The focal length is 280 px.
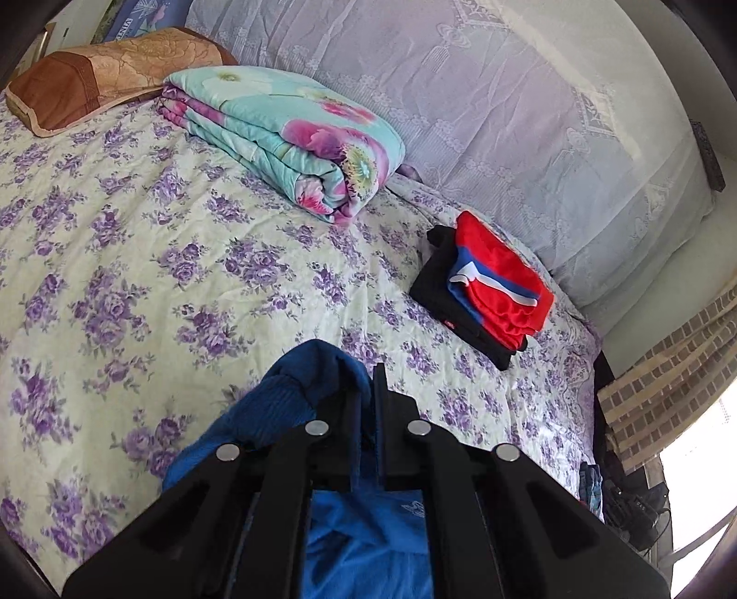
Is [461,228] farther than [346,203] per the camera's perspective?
Yes

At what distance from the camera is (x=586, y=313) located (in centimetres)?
84.0

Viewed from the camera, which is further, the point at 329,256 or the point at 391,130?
the point at 391,130

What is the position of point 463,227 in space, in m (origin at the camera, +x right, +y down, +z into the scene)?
(0.177, -0.137, 0.481)

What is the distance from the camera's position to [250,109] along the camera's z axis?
0.33m

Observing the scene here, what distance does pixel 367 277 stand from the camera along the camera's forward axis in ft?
1.32

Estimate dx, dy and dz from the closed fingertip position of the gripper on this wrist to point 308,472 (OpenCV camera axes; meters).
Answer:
(-0.014, 0.008, -0.070)

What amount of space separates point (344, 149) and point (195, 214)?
217 mm

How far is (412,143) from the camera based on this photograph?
0.67m

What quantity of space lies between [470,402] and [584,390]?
67.7 centimetres

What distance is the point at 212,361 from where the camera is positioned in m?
0.19

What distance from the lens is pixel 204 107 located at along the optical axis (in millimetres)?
321

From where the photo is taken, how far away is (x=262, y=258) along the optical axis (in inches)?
11.10

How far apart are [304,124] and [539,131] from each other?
24.98 inches

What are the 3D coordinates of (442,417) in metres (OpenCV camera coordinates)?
(0.096, 0.144, 0.328)

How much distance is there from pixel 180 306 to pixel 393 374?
23.8 centimetres

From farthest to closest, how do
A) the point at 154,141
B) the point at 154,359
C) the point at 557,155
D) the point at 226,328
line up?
1. the point at 557,155
2. the point at 154,141
3. the point at 226,328
4. the point at 154,359

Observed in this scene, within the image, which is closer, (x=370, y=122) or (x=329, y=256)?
(x=329, y=256)

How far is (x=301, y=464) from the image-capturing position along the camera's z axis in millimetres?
61

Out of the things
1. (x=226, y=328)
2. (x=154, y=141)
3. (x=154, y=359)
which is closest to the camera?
(x=154, y=359)

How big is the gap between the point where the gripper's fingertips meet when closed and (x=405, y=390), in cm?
20.5

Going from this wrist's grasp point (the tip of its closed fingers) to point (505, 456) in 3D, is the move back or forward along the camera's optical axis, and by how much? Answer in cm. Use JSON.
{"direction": "back", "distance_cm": 6.9}

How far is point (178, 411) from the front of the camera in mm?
150

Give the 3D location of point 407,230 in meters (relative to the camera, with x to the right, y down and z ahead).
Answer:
(0.092, -0.162, 0.612)

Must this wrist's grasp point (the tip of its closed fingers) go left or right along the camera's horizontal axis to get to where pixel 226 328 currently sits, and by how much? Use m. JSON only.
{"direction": "left", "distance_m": 0.115}

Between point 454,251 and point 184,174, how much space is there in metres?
0.42

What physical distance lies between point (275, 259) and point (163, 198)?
0.15 meters
